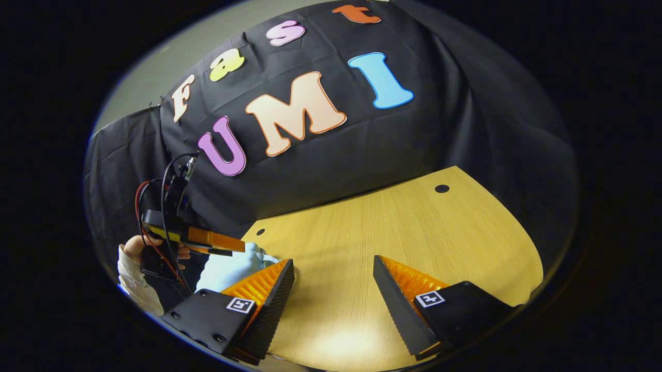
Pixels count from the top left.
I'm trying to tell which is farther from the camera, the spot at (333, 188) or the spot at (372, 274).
The spot at (333, 188)

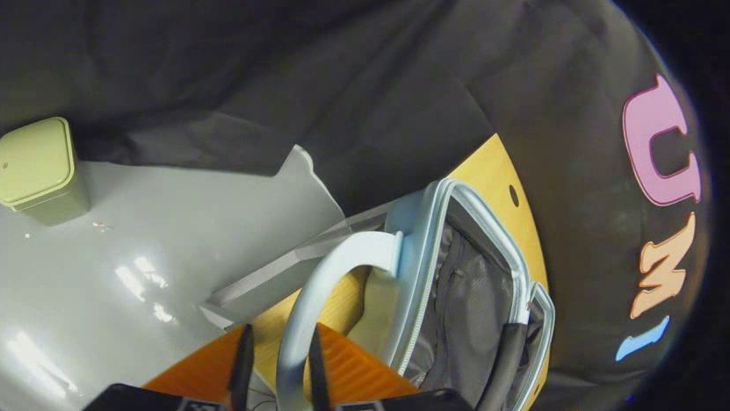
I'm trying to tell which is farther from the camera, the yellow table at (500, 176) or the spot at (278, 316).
The yellow table at (500, 176)

